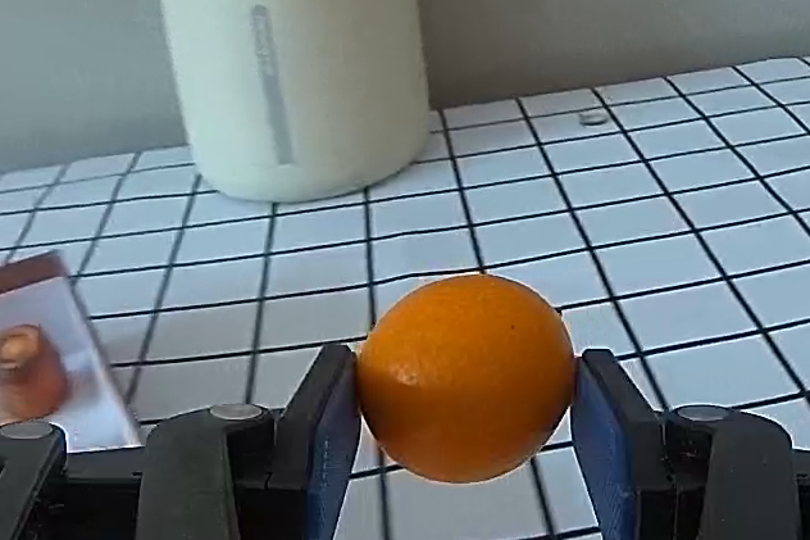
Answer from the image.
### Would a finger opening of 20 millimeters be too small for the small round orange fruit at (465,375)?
yes

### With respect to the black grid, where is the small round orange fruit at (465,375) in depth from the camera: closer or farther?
closer

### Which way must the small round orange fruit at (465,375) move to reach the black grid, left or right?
right

